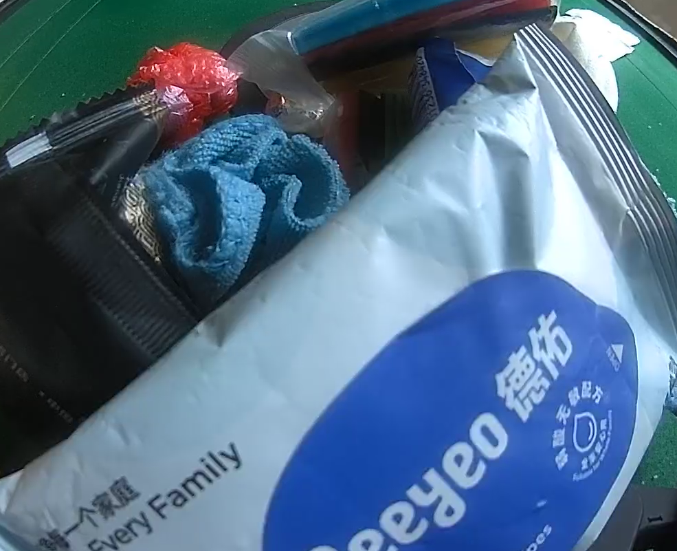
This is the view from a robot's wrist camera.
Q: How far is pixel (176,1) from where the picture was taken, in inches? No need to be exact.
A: around 11 in
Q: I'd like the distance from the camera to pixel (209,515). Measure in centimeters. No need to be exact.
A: around 4 cm
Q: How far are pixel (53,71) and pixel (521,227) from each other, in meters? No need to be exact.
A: around 0.30 m
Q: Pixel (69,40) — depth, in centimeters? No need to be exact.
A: around 24 cm
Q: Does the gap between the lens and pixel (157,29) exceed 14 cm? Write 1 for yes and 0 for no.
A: 1
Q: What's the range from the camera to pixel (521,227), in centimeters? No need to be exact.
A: around 6 cm
